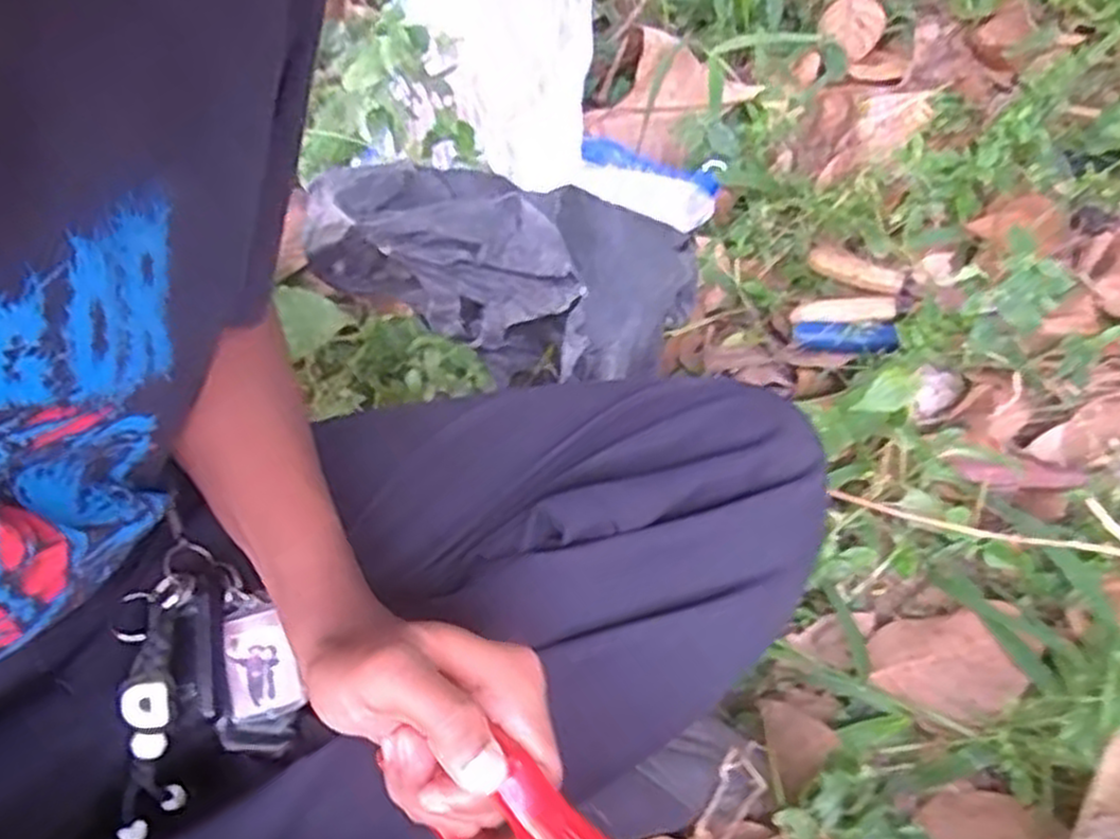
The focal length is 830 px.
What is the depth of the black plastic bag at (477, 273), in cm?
63.6
